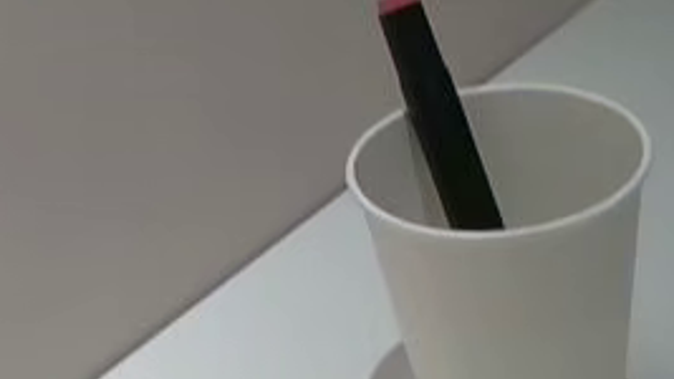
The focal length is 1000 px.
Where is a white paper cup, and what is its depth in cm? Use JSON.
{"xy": [516, 314], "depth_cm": 27.5}
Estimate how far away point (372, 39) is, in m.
0.510
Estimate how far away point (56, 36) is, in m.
0.383
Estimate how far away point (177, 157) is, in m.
0.435
